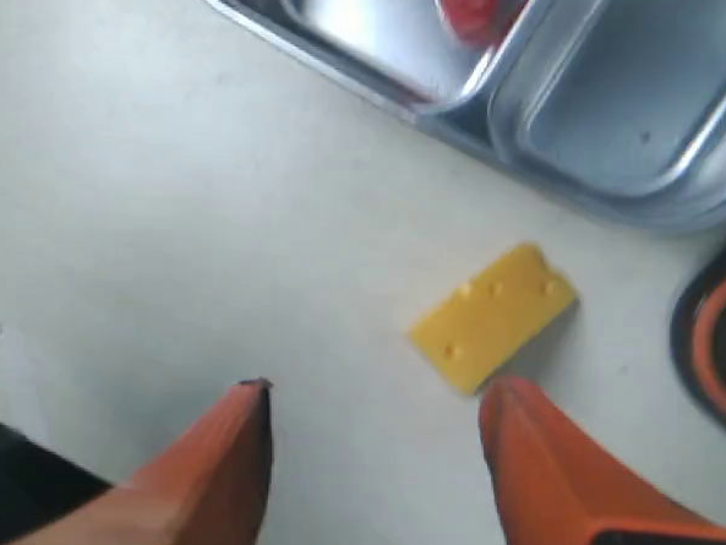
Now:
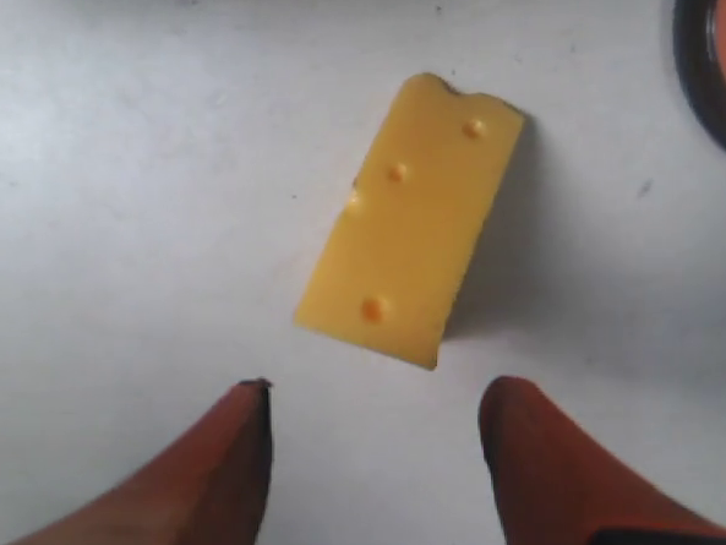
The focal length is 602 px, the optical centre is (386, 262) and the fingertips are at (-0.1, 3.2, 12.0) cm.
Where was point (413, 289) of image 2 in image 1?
[475, 353]
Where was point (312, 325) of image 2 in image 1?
[414, 342]
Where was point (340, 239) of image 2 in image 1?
[449, 306]
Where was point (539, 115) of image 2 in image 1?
[583, 302]
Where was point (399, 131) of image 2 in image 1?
[506, 267]
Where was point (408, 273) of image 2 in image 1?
[476, 343]
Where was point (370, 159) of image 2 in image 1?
[484, 273]
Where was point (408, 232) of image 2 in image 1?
[486, 322]
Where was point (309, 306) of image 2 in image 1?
[416, 332]
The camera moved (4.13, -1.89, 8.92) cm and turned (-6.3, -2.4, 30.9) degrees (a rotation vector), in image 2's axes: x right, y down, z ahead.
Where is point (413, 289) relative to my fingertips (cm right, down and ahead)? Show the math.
In image 1: (475, 353)
Lens distortion: small
Corrected for the turn = (475, 353) rotated by (6.3, 2.4, -30.9) degrees = (516, 225)
Parallax in x = 516 - 413 = 103 px
Pixels from centre = 516 - 386 = 130 px
Depth = (focal length * move right - pixels from centre * move ahead) / parallax = (602 * 4.13 - 130 * 8.92) / 103 = (2486.26 - 1159.6) / 103 = 1326.66 / 103 = 12.9 cm
Right of the camera = (x - centre x) * depth / focal length = (413 - 386) * 12.9 / 602 = 0.6 cm
Down from the camera = (y - centre y) * depth / focal length = (289 - 262) * 12.9 / 602 = 0.6 cm
Offset = (right, down, depth) - fingertips = (0.6, 0.6, 12.9) - (-0.1, 3.2, 12.0) = (0.7, -2.6, 0.9) cm
Between the fingers? no
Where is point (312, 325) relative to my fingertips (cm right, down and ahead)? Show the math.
In image 1: (414, 342)
Lens distortion: small
Corrected for the turn = (414, 342) rotated by (6.3, 2.4, -30.9) degrees = (458, 246)
Parallax in x = 458 - 312 = 146 px
Pixels from centre = 458 - 386 = 72 px
Depth = (focal length * move right - pixels from centre * move ahead) / parallax = (602 * 4.13 - 72 * 8.92) / 146 = (2486.26 - 642.24) / 146 = 1844.02 / 146 = 12.6 cm
Right of the camera = (x - centre x) * depth / focal length = (312 - 386) * 12.6 / 602 = -1.5 cm
Down from the camera = (y - centre y) * depth / focal length = (325 - 262) * 12.6 / 602 = 1.3 cm
Offset = (right, down, depth) - fingertips = (-1.5, 1.3, 12.6) - (-0.1, 3.2, 12.0) = (-1.4, -1.9, 0.6) cm
Between the fingers? maybe
